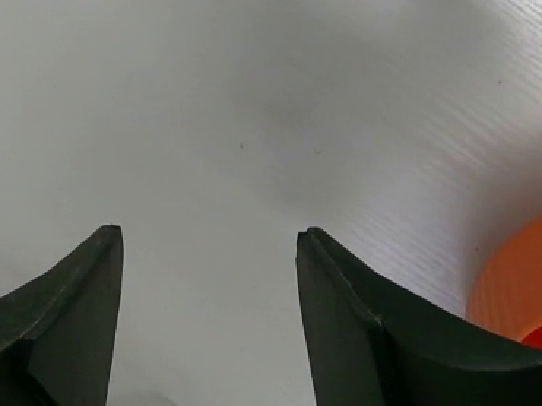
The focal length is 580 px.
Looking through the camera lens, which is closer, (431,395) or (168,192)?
(431,395)

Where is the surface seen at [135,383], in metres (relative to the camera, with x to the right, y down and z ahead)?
(-0.092, 0.121, 0.390)

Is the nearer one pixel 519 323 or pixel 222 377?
pixel 519 323

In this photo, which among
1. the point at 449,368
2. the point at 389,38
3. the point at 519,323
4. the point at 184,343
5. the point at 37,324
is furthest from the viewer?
the point at 184,343

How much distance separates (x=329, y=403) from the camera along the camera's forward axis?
0.389 ft

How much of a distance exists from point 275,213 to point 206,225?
4.2 centimetres

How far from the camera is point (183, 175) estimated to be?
0.321m

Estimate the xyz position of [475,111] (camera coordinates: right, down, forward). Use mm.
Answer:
(93, -42, 268)

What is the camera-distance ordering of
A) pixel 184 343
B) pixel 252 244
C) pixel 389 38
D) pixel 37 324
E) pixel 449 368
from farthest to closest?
pixel 184 343 → pixel 252 244 → pixel 389 38 → pixel 37 324 → pixel 449 368

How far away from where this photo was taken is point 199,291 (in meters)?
0.347

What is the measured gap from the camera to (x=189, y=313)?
35.5 cm

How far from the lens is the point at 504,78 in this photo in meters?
0.260

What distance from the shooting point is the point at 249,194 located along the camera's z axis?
314mm

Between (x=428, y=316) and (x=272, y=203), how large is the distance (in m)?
0.223

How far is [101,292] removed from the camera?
118 mm

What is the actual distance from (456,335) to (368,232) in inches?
8.78

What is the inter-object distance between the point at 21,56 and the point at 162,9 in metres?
0.097

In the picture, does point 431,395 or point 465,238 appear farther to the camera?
point 465,238

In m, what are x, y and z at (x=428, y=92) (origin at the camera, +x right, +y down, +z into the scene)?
(0.073, -0.051, 0.270)

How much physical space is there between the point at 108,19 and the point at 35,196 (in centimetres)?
12.7

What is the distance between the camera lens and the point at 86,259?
0.117 metres

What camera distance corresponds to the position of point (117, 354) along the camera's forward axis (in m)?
0.384

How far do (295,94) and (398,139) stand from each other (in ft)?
0.178
